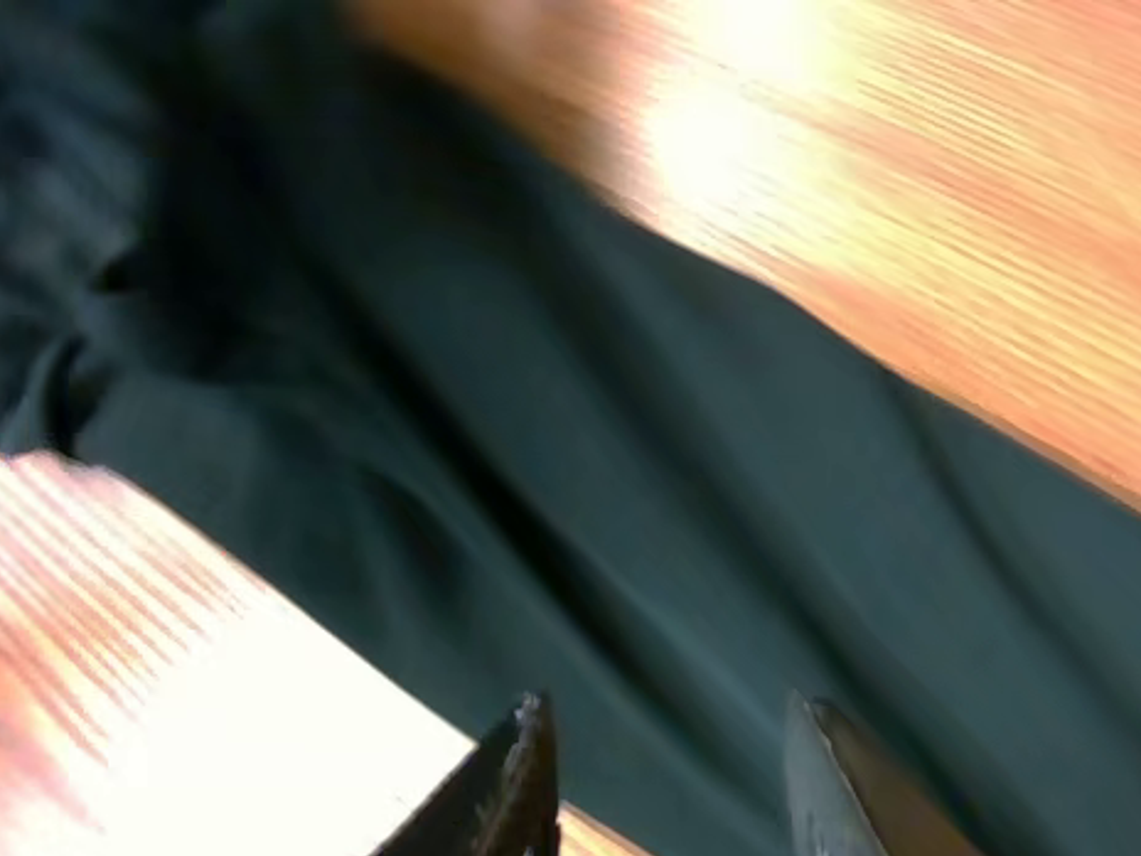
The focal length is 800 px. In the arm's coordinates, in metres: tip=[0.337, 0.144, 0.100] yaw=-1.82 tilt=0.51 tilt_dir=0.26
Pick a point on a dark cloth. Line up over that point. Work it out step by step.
Dark cloth: pixel (647, 468)
Going straight down, the gripper lands at: (810, 583)
Offset right in the image ≈ -0.044 m
Offset up in the image ≈ 0.028 m
Image right, in the arm's axes = (cos(yaw), sin(yaw)) = (cos(-1.82), sin(-1.82)) = (-0.247, -0.969)
Image up, in the arm's axes = (-sin(yaw), cos(yaw)) = (0.969, -0.247)
Move = offset right × image right + offset up × image up = -0.044 × (-0.247, -0.969) + 0.028 × (0.969, -0.247) = (0.038, 0.036) m
New position = tip + move = (0.337, 0.144) + (0.038, 0.036) = (0.375, 0.180) m
Distance to move = √(0.038² + 0.036²) = 0.052 m
Lined up before moving (within 0.02 m)? 0.052 ≥ 0.02, so no
